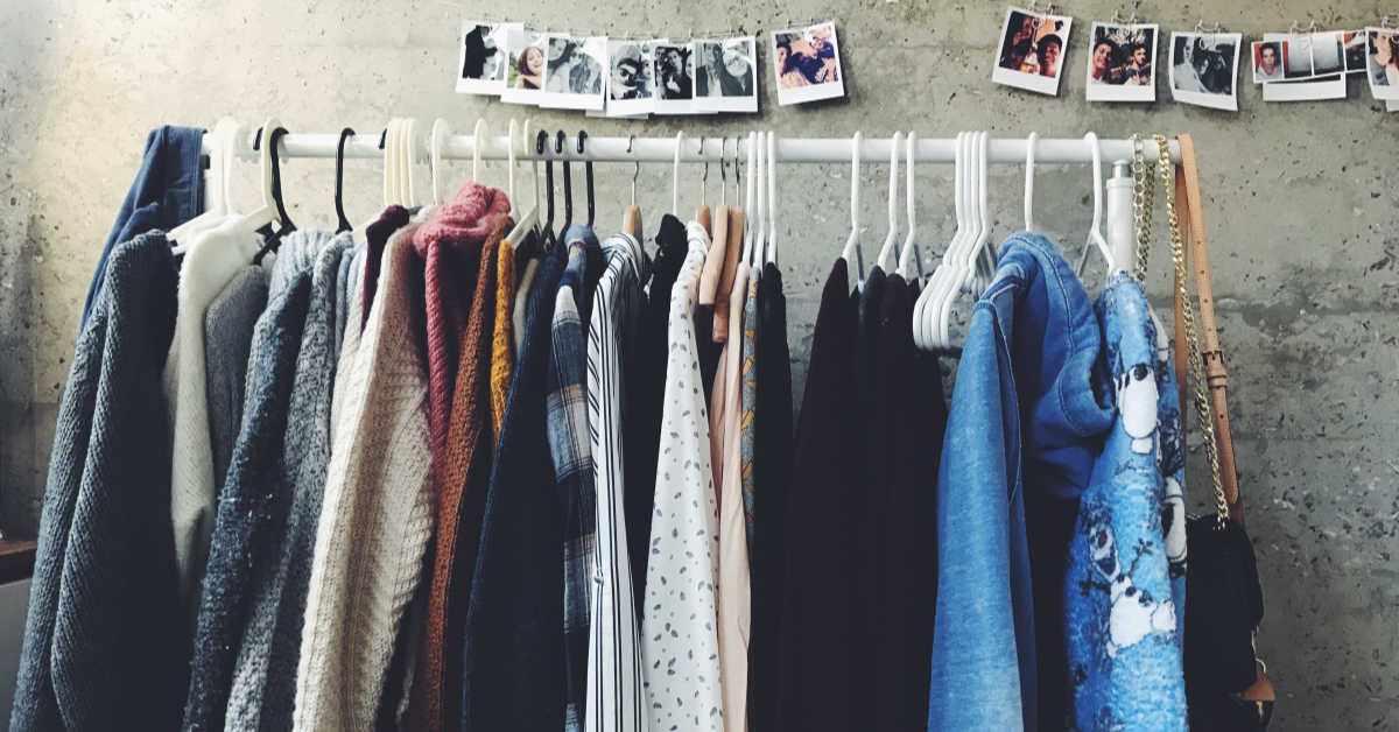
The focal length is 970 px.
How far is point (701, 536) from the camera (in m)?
0.871
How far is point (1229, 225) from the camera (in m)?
1.419
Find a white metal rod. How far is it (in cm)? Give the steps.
Position in the image: (687, 152)
Opposite edges: (204, 145), (1176, 152)
Size in pixels = √((1176 − 204)² + (152 − 145)²) = 972 px
Physical size ≈ 108.7 cm
Depth = focal length × physical size / size in pixels = 970 × 108.7 / 972 = 108.5 cm
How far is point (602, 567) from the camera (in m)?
0.835
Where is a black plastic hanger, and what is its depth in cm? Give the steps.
Position in the image: (274, 196)
Opposite edges: (260, 264), (273, 131)
Size in pixels = √((273 − 260)² + (264 − 131)²) = 134 px
Physical size ≈ 14.3 cm
Depth = focal length × physical size / size in pixels = 970 × 14.3 / 134 = 103.5 cm
